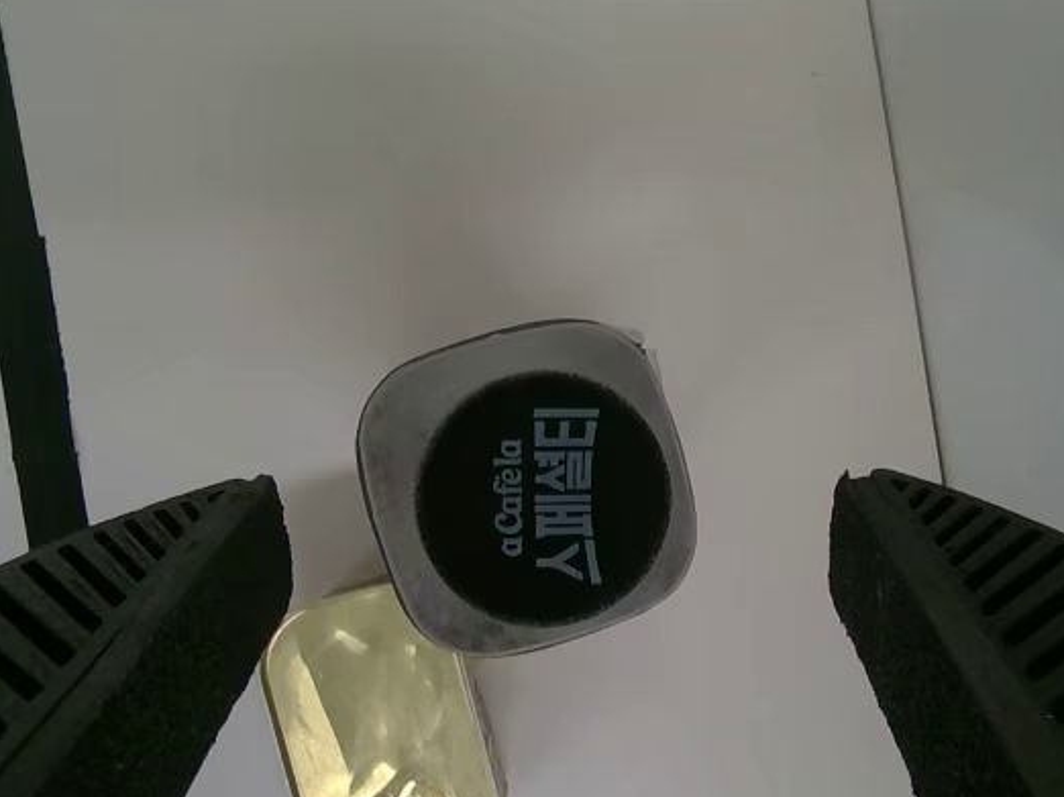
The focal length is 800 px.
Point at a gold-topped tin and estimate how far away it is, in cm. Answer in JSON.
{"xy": [386, 753], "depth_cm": 22.6}
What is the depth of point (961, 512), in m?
0.098
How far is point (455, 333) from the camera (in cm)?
27.8
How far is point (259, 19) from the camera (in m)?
0.270
